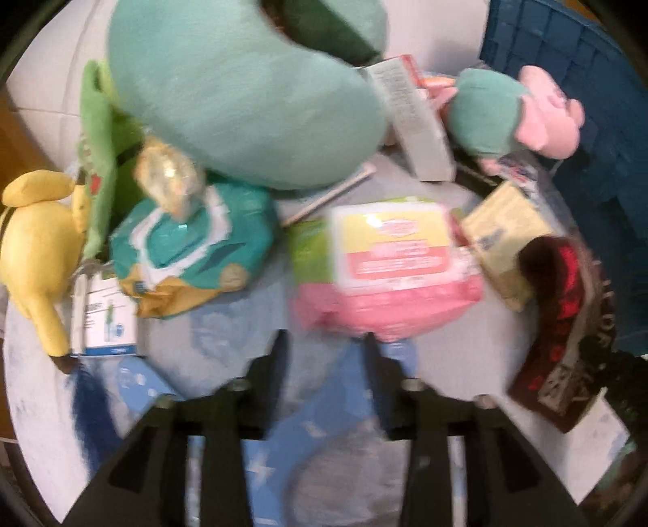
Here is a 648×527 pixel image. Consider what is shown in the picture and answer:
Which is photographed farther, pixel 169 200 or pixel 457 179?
pixel 457 179

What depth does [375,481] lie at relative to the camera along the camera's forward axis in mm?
143

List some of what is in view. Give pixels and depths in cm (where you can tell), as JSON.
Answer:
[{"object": "yellow plush", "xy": [37, 251]}, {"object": "small white box", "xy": [105, 320]}, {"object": "hat", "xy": [563, 320]}, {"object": "teal wipes pouch", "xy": [190, 247], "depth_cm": 17.5}, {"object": "pink-and-teal plush", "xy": [514, 114]}, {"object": "teal neck pillow", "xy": [243, 97], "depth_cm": 10.7}]

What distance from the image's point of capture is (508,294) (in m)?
0.183

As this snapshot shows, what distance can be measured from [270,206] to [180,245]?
0.079 m

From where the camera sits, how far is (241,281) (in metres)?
0.180

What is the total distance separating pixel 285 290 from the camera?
0.208m

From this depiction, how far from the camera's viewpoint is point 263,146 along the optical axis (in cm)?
13.8

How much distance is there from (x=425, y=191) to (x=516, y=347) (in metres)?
0.192

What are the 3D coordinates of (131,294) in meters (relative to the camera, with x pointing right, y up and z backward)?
(-0.168, -0.018, -0.171)

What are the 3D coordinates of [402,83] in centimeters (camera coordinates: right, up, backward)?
(7.0, 16.6, -16.3)

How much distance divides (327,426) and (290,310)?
0.097m

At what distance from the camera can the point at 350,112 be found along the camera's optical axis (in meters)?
0.148

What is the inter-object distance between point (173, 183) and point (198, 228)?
0.042 metres

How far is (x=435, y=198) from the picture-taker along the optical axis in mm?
248

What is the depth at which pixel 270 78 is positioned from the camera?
0.106 meters

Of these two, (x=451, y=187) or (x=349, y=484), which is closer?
(x=349, y=484)

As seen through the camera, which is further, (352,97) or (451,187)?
(451,187)
